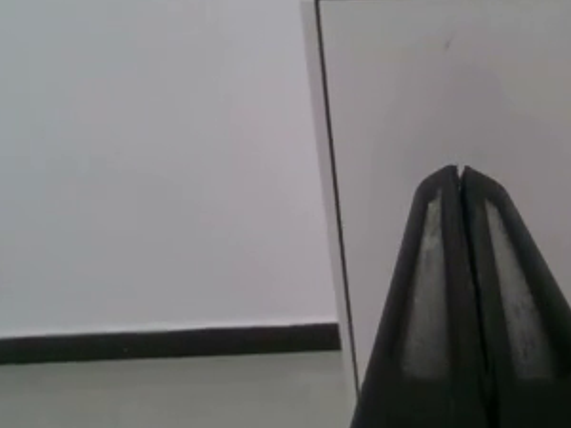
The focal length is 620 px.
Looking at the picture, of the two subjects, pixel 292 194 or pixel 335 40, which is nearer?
pixel 335 40

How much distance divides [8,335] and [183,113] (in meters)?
0.639

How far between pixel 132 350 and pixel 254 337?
23.6 cm

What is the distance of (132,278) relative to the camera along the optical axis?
45.47 inches

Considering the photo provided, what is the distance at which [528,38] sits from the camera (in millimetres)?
448

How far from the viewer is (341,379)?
3.916 feet

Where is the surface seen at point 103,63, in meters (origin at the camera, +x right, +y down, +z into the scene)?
(-0.230, -0.196, 0.874)

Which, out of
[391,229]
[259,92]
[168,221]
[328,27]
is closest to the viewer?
[328,27]

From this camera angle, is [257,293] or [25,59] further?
[257,293]

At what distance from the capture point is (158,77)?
877mm

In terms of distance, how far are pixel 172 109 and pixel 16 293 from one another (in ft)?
1.684

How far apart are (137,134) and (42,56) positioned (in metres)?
0.151

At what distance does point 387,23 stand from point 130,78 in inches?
20.26

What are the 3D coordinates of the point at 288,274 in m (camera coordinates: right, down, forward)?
(0.009, 0.107, 1.120)

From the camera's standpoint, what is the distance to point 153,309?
3.964 feet

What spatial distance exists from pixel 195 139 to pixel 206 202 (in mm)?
121

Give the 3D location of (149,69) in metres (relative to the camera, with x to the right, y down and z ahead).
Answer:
(-0.173, -0.191, 0.872)

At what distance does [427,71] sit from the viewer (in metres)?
0.474

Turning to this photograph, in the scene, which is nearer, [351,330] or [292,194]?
[351,330]

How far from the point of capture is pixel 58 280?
1.171 meters

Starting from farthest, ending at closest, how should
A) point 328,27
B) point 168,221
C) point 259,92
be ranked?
point 168,221 → point 259,92 → point 328,27

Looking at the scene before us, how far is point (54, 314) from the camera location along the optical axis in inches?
48.68

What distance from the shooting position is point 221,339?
124.2cm
